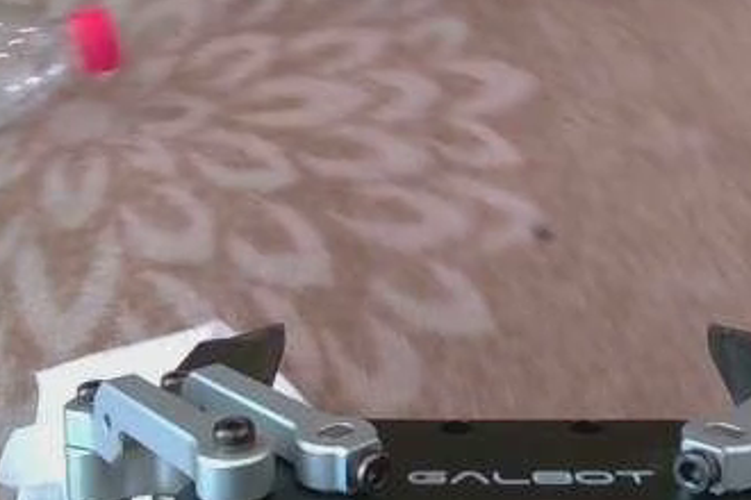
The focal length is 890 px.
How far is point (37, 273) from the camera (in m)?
0.375
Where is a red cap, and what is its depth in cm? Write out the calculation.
Location: (94, 30)
Edge pixels: (86, 7), (104, 70)
Size in the image = sqrt((104 - 86)^2 + (70 - 7)^2) = 66 px
True size ≈ 3.1 cm
Depth = focal length * true size / size in the image = 890 * 3.1 / 66 = 41.8 cm
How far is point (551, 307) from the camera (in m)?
0.387
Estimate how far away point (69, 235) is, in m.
0.390
